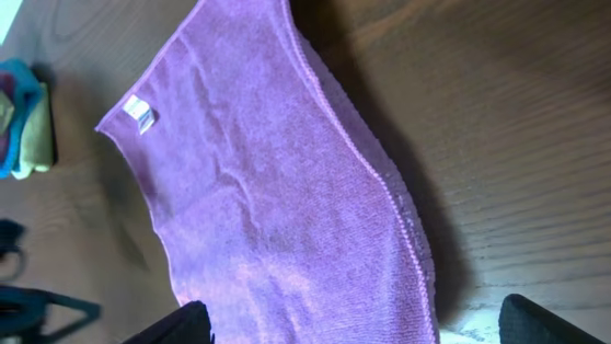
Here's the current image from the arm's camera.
The in-plane displacement between the gripper axis and the white tag at (137,107) amounts to 212 mm to the left and 5 mm up.
The left-right offset of the purple cloth at (288,225) with respect to the end effector is 44 mm to the left.
